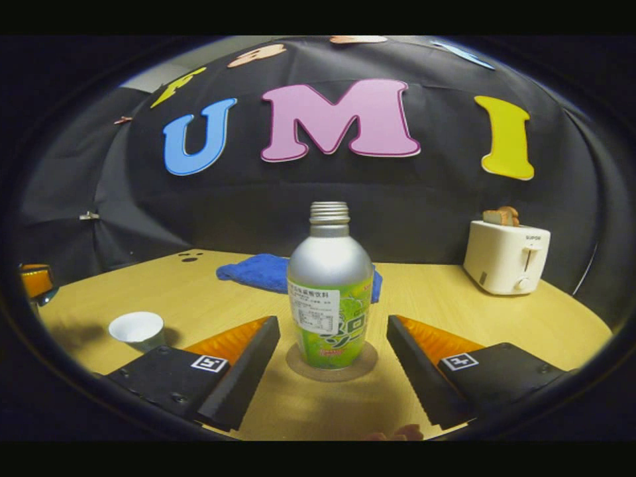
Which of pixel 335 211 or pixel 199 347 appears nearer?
pixel 199 347

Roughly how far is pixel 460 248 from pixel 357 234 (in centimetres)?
27.4

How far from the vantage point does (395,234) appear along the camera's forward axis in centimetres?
44.5

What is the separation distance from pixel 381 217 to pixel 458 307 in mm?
276

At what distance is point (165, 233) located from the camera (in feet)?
1.928

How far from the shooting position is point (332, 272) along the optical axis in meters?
0.123

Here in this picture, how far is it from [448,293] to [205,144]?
26.83 inches

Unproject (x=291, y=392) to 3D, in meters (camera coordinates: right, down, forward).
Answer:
(-0.028, 0.156, 0.125)

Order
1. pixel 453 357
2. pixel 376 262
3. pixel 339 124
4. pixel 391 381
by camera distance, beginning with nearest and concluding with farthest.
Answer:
pixel 453 357
pixel 391 381
pixel 339 124
pixel 376 262

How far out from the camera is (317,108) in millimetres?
348

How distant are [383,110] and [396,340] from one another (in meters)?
0.459

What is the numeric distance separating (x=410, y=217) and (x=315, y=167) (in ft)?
0.812

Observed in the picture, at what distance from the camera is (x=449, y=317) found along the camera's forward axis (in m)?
0.221

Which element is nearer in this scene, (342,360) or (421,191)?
(342,360)

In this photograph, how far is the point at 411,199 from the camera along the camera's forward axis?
0.402 meters

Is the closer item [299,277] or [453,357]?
[453,357]

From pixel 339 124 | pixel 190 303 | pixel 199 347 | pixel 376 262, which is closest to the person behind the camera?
pixel 199 347

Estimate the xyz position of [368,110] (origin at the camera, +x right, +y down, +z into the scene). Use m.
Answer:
(0.101, -0.320, 0.331)

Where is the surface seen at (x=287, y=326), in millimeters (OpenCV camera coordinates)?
(-42, 130, 237)

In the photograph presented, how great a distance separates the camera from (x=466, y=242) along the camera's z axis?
0.402 meters

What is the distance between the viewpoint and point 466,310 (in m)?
0.227

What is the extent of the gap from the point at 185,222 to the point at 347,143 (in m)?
0.564

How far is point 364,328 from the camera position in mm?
148
